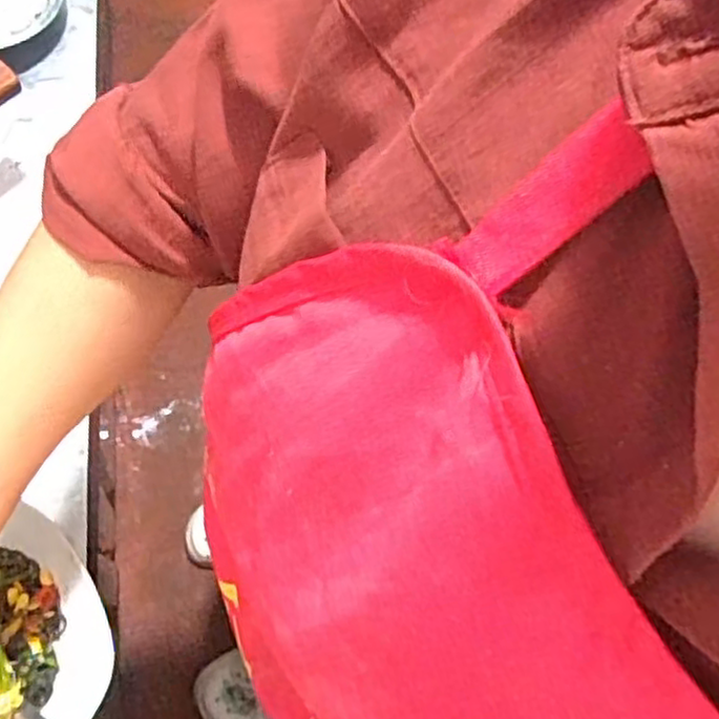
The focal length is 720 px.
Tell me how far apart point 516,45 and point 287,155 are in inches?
3.11

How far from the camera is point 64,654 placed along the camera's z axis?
467mm

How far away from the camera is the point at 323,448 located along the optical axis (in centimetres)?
23.5

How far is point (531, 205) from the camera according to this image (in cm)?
18.4

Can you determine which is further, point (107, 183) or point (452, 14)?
point (107, 183)

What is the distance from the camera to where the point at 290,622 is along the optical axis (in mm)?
271

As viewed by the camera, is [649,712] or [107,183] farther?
[107,183]

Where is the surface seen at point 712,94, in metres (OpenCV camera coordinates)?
(0.061, -0.048, 0.139)

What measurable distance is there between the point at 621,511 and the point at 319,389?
0.091m

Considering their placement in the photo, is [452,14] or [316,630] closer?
[452,14]

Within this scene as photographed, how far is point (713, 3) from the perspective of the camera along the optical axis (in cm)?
13.1

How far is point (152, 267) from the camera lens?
12.40 inches

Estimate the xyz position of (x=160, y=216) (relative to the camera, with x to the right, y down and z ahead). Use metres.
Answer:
(-0.088, -0.063, 0.298)

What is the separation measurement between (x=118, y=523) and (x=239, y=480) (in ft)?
3.337

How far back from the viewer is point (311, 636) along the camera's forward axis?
0.260 m

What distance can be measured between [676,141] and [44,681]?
0.479m

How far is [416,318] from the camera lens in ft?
0.677

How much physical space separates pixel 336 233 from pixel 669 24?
105mm

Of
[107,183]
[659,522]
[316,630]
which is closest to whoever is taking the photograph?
[659,522]

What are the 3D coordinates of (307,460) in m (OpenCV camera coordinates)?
(-0.020, 0.032, 0.242)

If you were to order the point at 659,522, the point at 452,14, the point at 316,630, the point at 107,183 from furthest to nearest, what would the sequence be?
the point at 107,183 → the point at 316,630 → the point at 452,14 → the point at 659,522

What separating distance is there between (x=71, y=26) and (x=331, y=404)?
2.055 ft

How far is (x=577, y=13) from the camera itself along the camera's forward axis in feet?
0.575
